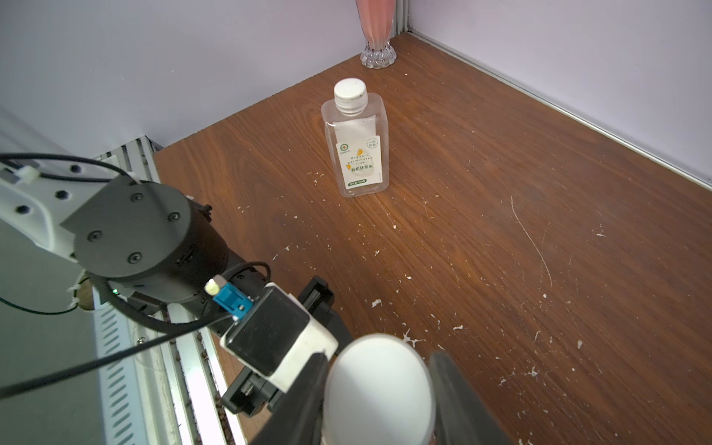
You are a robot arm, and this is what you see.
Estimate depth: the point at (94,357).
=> roughly 312 millimeters
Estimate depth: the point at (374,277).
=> roughly 349 millimeters
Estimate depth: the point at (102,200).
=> roughly 164 millimeters
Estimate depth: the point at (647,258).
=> roughly 347 millimeters
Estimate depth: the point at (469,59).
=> roughly 619 millimeters
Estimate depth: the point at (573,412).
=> roughly 262 millimeters
